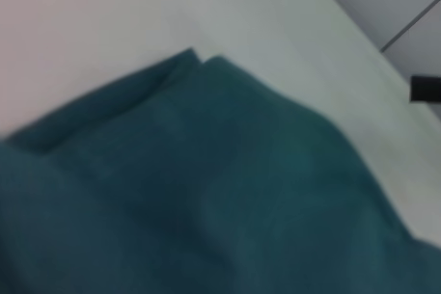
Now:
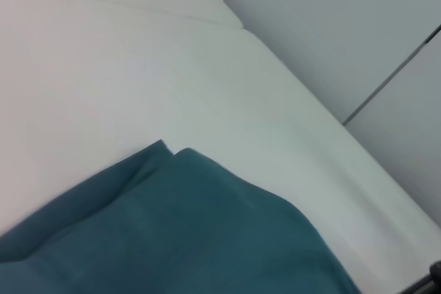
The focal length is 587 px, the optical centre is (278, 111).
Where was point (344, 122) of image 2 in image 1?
[383, 49]
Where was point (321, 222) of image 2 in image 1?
[358, 144]
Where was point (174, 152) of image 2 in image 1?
[202, 61]
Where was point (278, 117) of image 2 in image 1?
[314, 37]
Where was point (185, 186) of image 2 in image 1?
[218, 95]
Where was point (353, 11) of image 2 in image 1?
out of view
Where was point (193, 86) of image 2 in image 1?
out of view
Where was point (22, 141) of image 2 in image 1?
[46, 33]
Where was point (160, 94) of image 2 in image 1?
[192, 2]
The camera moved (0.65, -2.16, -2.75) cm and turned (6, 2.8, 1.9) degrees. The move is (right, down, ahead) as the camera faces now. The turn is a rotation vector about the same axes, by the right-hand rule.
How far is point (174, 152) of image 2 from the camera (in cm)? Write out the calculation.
Same point in image 1: (202, 61)
Lens distortion: small
Without the rotation = (202, 61) rotated by (-6, -2.8, -1.9) degrees = (172, 125)
Parallax in y = 125 - 152 = -27 px
Pixels from centre = 125 - 111 = 14 px
Depth = (focal length * move down - pixels from centre * move ahead) / parallax = (587 * (-2.16) - 14 * (-2.75)) / (-27) = (-1267.92 - (-38.5)) / (-27) = -1229.42 / (-27) = 45.5 cm
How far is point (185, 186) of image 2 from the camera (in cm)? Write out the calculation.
Same point in image 1: (218, 95)
Lens distortion: small
Without the rotation = (218, 95) rotated by (-6, -2.8, -1.9) degrees = (189, 159)
Parallax in y = 159 - 186 = -27 px
Pixels from centre = 159 - 111 = 48 px
Depth = (focal length * move down - pixels from centre * move ahead) / parallax = (587 * (-2.16) - 48 * (-2.75)) / (-27) = (-1267.92 - (-132)) / (-27) = -1135.92 / (-27) = 42.1 cm
